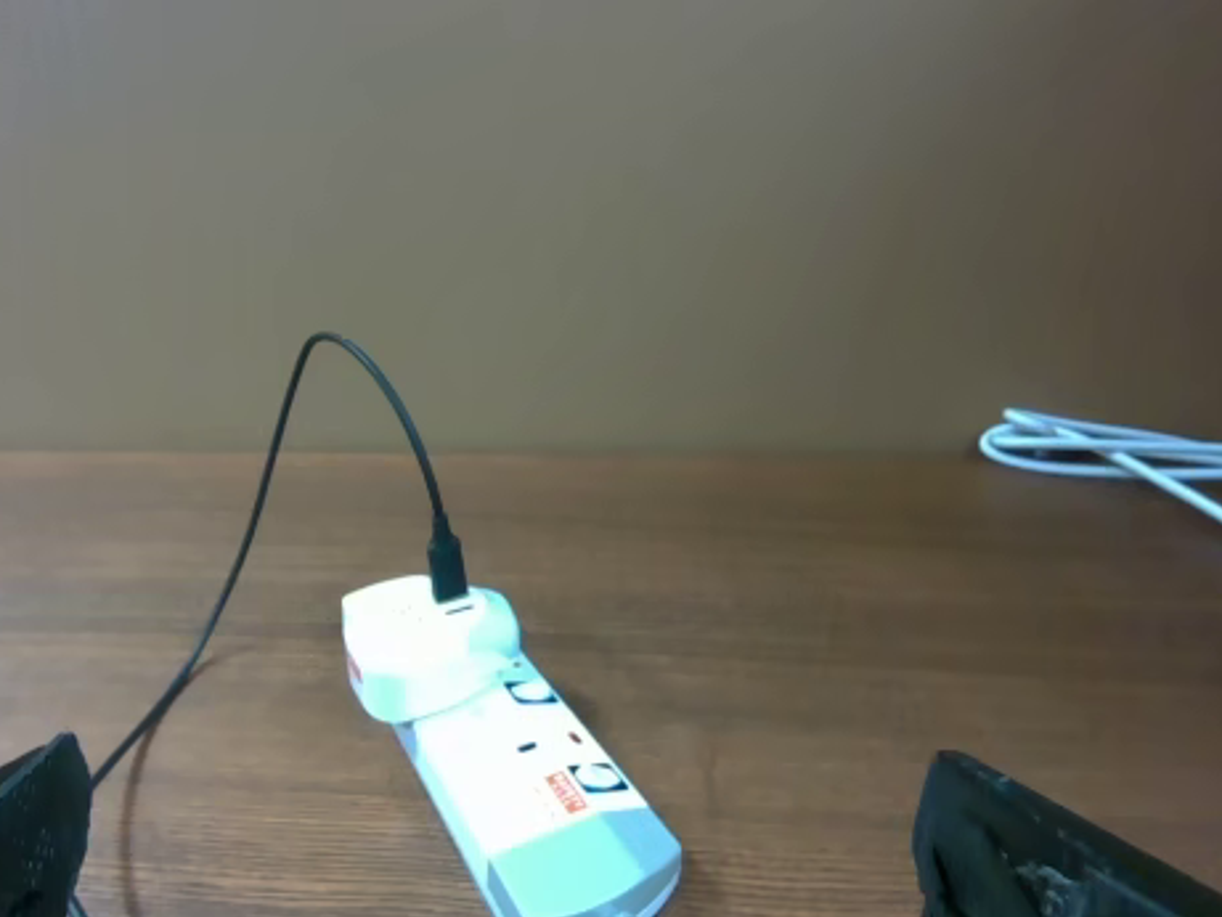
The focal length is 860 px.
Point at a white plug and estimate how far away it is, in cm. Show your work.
Position in the image: (433, 650)
Edge pixels: (349, 667), (512, 613)
Size in pixels = sqrt((512 - 349)^2 + (667 - 613)^2) = 172 px
True size ≈ 6.9 cm
Distance = focal length * true size / size in pixels = 860 * 6.9 / 172 = 34.5 cm
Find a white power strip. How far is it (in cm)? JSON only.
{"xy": [568, 846], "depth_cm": 28.7}
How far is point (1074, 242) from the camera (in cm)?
56.9
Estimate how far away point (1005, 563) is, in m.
0.49
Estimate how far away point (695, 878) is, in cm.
30.5
